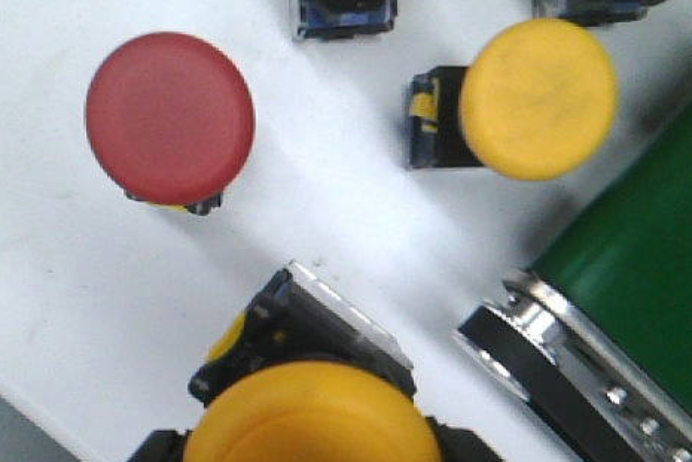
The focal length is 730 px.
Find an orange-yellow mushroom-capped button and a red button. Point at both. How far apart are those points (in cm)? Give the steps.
Orange-yellow mushroom-capped button: pixel (537, 94), depth ≈ 17.9 cm
Red button: pixel (171, 116), depth ≈ 16.8 cm
Difference in the image plane ≈ 8.7 cm
Depth difference = 17.9 − 16.8 = 1.1 cm
Distance = √(difference in the image plane² + depth difference²) = √(8.7² + 1.1²) = 8.8 cm
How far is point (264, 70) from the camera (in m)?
0.243
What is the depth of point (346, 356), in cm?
14.1
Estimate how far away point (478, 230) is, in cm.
25.9
